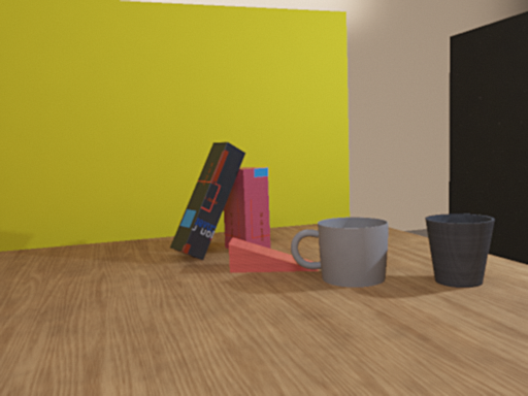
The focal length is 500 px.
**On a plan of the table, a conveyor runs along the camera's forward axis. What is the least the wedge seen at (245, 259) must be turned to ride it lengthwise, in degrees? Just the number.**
87

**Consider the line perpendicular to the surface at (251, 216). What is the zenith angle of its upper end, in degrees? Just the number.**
90

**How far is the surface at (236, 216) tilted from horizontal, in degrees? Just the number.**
90

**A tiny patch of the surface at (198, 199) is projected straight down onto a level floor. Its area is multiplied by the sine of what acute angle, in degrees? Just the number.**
28

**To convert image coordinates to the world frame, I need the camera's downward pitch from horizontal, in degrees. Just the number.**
6

